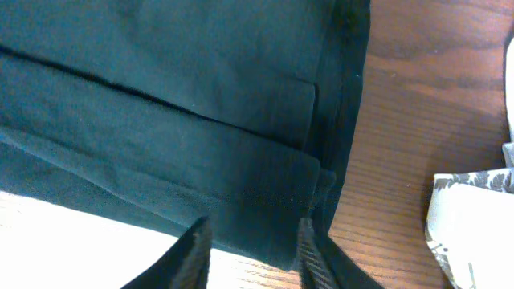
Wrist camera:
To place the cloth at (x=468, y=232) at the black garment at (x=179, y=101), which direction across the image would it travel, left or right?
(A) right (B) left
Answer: (B) left
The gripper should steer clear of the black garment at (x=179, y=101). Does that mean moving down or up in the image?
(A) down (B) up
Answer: (A) down
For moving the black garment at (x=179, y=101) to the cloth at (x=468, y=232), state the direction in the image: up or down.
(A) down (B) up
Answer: (A) down
